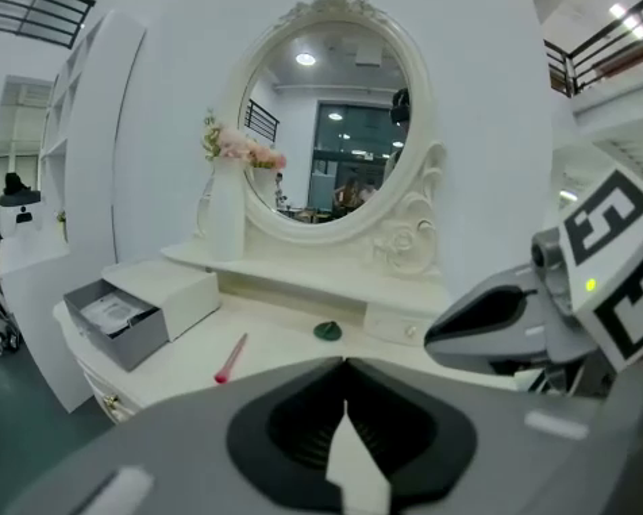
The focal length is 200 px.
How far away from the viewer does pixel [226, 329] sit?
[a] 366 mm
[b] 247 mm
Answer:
[a] 366 mm
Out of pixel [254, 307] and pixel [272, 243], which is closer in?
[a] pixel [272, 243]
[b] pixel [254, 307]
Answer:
[b] pixel [254, 307]
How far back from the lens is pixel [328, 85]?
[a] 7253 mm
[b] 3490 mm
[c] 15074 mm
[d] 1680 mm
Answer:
[b] 3490 mm
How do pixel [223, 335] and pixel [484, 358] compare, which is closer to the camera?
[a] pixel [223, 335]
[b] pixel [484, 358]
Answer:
[b] pixel [484, 358]
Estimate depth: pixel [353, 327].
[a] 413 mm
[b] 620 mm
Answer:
[a] 413 mm
